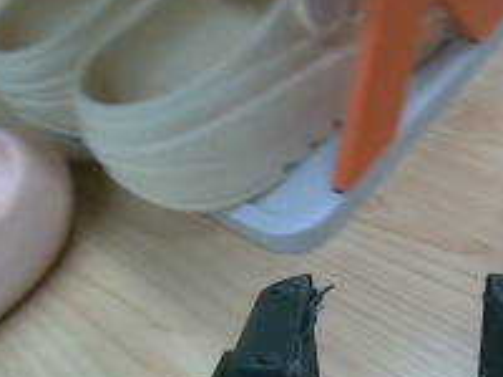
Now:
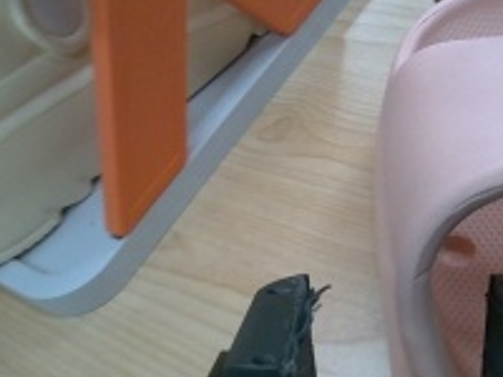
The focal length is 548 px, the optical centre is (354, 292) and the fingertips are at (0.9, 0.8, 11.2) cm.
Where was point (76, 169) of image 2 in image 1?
[306, 134]
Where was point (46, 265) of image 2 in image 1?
[275, 209]
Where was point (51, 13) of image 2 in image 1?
[322, 6]
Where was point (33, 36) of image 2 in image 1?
[307, 22]
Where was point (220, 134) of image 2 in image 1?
[422, 118]
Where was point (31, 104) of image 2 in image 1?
[292, 76]
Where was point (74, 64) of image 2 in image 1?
[324, 48]
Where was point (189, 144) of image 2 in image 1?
[394, 124]
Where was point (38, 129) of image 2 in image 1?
[291, 98]
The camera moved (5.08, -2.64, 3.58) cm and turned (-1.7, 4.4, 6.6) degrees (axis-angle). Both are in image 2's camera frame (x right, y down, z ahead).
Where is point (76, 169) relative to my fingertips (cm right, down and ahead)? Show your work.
Match in image 1: (306, 134)
Lens distortion: small
Corrected for the turn = (306, 134) rotated by (1.7, -4.4, -6.6) degrees = (243, 124)
Disparity in x = 243 - 76 = 167 px
Pixels from centre = 243 - 354 = -111 px
Depth = (focal length · move right - pixels from centre · move ahead) / disparity = (548 · 5.08 - (-111) · 3.58) / 167 = (2783.84 - (-397.38)) / 167 = 3181.22 / 167 = 19.0 cm
Right of the camera = (x - centre x) · depth / focal length = (76 - 354) · 19.0 / 548 = -9.6 cm
Down from the camera = (y - centre y) · depth / focal length = (169 - 292) · 19.0 / 548 = -4.3 cm
From the fingertips = (right, down, depth) - fingertips = (-9.6, -4.3, 19.0) - (0.9, 0.8, 11.2) = (-10.5, -5.1, 7.8) cm
Between the fingers? no
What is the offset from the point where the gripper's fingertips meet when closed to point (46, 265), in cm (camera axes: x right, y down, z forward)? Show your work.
Match in image 1: (275, 209)
Lens distortion: small
Corrected for the turn = (275, 209) rotated by (1.7, -4.4, -6.6) degrees = (221, 203)
Disparity in x = 221 - 46 = 175 px
Pixels from centre = 221 - 354 = -133 px
Depth = (focal length · move right - pixels from centre · move ahead) / disparity = (548 · 5.08 - (-133) · 3.58) / 175 = (2783.84 - (-476.14)) / 175 = 3259.98 / 175 = 18.6 cm
Right of the camera = (x - centre x) · depth / focal length = (46 - 354) · 18.6 / 548 = -10.5 cm
Down from the camera = (y - centre y) · depth / focal length = (265 - 292) · 18.6 / 548 = -0.9 cm
From the fingertips = (right, down, depth) - fingertips = (-10.5, -0.9, 18.6) - (0.9, 0.8, 11.2) = (-11.4, -1.7, 7.4) cm
Between the fingers? no
